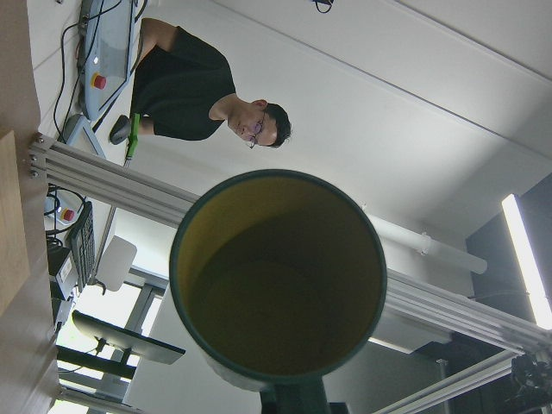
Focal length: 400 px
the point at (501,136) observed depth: 8.5 feet
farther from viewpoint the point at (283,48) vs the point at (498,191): The point at (498,191)
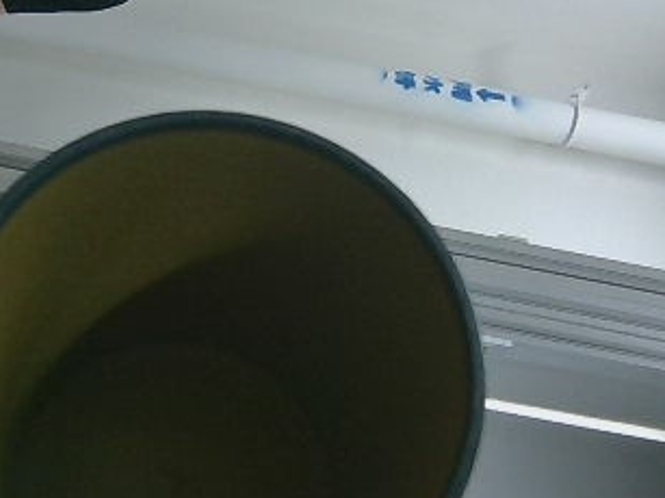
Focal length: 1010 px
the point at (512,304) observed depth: 1.9 feet
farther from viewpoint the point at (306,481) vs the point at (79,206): The point at (306,481)
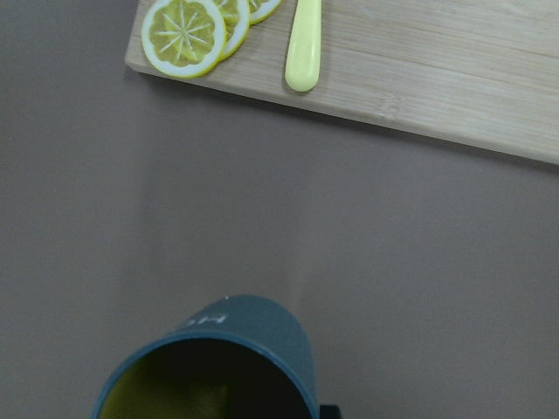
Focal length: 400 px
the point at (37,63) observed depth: 1.0 feet
